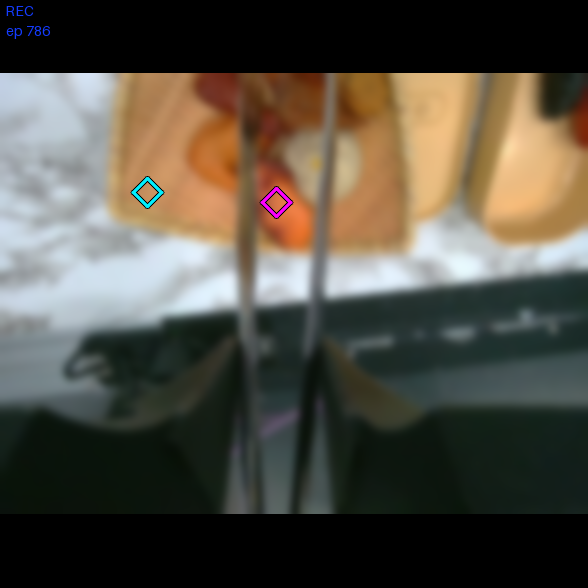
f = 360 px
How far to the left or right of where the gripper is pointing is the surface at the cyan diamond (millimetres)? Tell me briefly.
It's 105 mm to the left.

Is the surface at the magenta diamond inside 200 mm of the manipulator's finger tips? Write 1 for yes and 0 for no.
1

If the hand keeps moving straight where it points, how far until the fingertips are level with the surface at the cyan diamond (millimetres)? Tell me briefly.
I'd say 150 mm.

